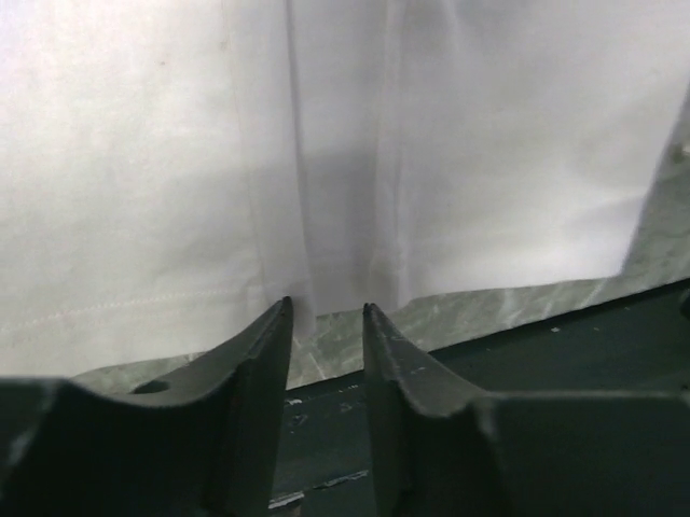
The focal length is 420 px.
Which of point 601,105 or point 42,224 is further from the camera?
point 601,105

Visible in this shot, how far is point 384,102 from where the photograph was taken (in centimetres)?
13.1

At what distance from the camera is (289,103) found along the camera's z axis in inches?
4.87

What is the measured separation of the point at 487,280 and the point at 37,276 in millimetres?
165

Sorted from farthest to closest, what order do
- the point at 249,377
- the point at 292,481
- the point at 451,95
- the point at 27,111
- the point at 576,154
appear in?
the point at 292,481, the point at 576,154, the point at 451,95, the point at 27,111, the point at 249,377

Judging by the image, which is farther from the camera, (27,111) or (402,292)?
(402,292)

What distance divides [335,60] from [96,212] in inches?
3.30

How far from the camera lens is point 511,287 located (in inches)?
7.26

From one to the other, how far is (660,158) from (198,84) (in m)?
0.179

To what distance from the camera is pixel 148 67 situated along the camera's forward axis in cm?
11.0

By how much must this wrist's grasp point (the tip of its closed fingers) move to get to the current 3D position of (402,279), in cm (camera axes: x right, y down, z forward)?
(2.9, -1.1, 1.7)

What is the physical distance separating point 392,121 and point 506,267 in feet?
0.276

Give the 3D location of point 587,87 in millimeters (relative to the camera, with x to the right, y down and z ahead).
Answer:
(85, -61, 146)

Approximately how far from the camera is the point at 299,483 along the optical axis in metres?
0.212

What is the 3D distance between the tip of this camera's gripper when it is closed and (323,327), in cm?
2.3

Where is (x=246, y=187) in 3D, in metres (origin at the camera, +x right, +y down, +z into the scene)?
(-0.031, -0.023, 0.133)

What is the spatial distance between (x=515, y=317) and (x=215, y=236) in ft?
0.460

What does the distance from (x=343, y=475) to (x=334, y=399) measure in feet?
0.184

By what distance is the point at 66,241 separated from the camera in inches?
5.01

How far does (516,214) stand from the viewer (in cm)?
16.6

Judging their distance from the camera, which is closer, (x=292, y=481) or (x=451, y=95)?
(x=451, y=95)

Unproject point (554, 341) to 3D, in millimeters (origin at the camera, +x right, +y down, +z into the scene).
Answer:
(105, 40, 209)

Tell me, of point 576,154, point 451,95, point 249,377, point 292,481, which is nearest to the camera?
point 249,377

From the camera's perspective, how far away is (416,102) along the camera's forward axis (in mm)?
133

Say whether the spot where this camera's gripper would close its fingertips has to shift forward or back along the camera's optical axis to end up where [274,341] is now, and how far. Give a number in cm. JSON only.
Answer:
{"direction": "back", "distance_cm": 3.8}

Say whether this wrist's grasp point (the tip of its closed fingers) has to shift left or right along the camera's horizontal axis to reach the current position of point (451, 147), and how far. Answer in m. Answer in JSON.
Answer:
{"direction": "right", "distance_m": 0.043}

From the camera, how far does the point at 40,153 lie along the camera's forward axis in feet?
0.373
